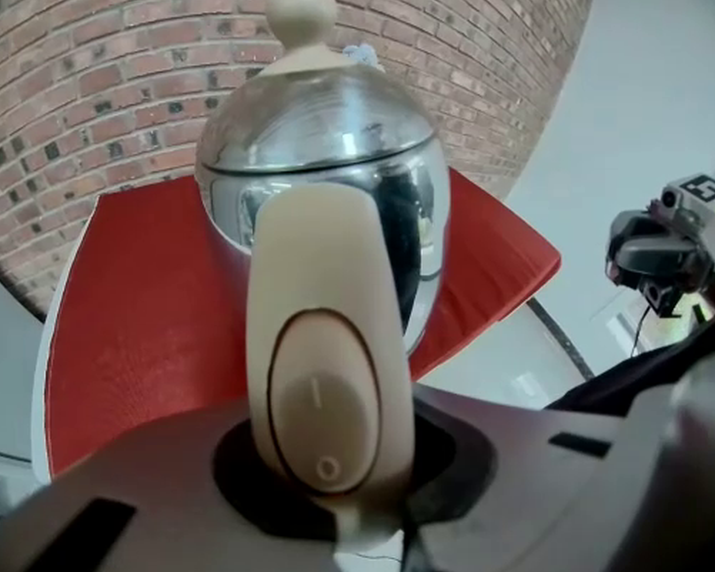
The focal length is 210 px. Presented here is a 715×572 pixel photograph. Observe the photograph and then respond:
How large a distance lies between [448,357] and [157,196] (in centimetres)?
66.6

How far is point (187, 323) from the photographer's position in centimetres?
22.6

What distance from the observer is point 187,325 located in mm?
224

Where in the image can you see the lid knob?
(304, 10)

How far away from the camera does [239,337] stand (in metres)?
0.23

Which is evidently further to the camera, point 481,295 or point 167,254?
point 481,295

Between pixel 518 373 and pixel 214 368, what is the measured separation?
152.2 centimetres

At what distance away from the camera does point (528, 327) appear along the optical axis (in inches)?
51.97

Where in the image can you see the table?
(130, 331)

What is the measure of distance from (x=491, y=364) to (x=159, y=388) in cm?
141.6

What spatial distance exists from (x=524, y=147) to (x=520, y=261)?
1.19 m

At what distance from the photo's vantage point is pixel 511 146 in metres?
0.95

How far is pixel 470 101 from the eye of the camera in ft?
2.07

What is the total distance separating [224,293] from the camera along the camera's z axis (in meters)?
0.26

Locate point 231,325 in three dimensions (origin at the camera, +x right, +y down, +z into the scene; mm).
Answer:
(-155, 52, 241)

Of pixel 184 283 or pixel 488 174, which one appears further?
pixel 488 174

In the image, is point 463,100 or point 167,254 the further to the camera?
point 463,100

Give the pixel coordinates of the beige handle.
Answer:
(323,301)

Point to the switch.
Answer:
[318,402]

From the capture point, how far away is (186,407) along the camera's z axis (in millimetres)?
173

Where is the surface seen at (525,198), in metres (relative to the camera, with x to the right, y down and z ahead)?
(1.250, -0.616, 1.287)
